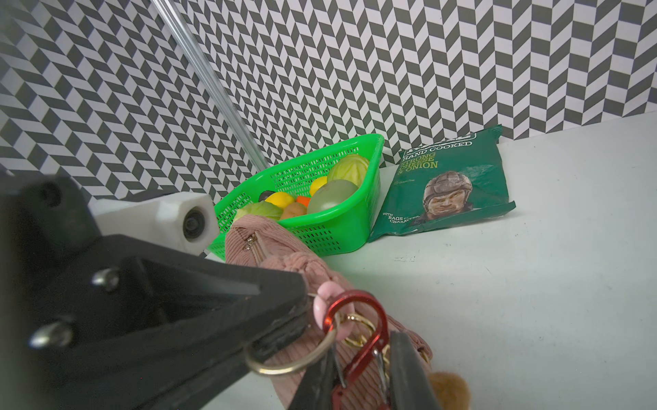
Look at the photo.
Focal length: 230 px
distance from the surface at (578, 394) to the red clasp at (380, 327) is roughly 174 millimeters
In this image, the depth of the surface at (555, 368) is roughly 165 millimeters.
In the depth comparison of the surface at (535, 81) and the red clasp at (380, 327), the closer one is the red clasp at (380, 327).
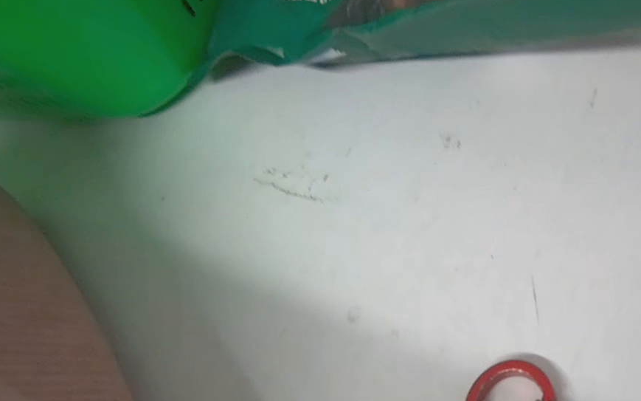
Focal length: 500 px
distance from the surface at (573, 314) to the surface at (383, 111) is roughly 93 millimeters
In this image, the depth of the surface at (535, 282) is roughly 116 millimeters.
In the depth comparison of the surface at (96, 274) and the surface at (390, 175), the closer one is the surface at (390, 175).
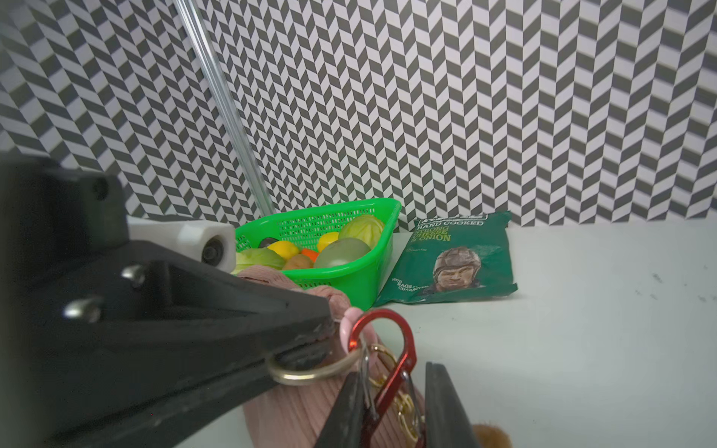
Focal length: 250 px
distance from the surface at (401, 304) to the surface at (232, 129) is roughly 616 millimeters
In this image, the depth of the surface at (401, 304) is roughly 350 millimeters.
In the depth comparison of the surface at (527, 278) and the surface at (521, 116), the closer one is the surface at (527, 278).
